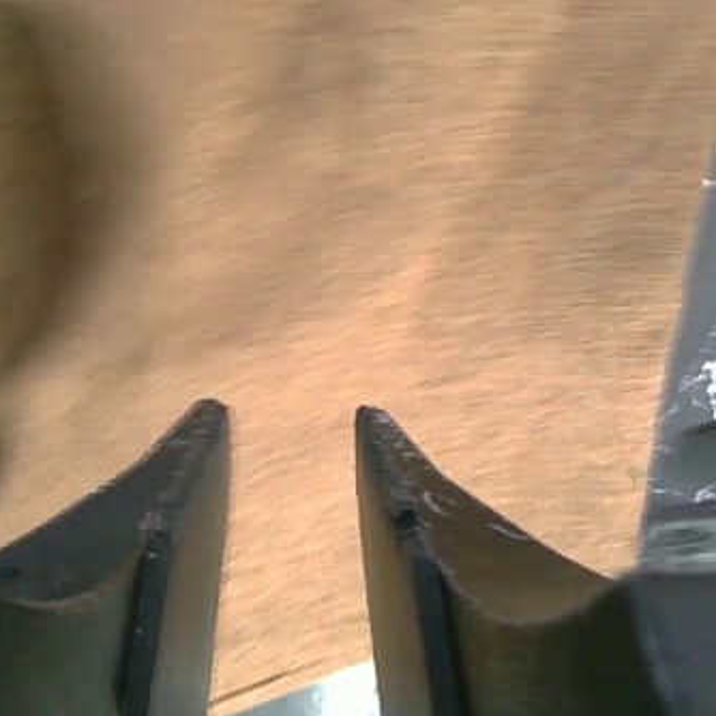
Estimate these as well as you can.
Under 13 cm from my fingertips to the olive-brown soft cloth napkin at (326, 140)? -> Yes
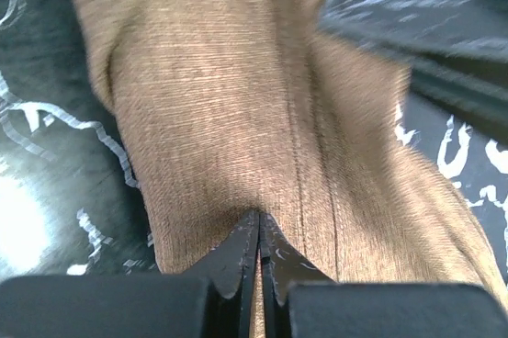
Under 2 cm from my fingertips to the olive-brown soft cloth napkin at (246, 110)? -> No
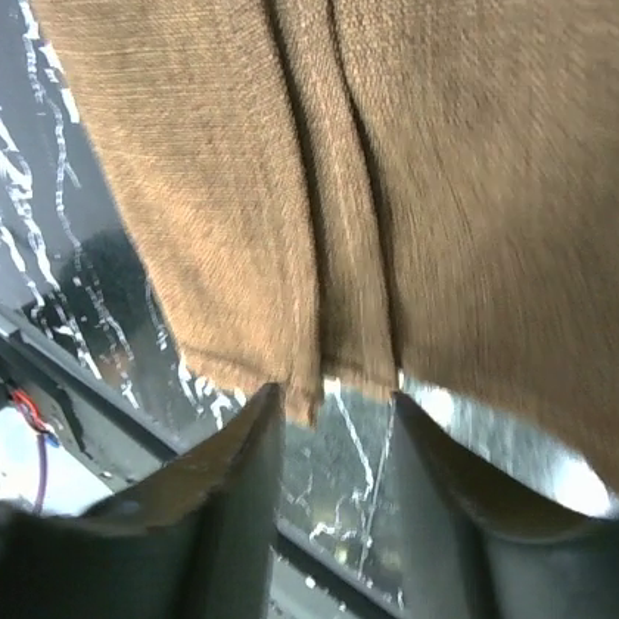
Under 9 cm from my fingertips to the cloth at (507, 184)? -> Yes
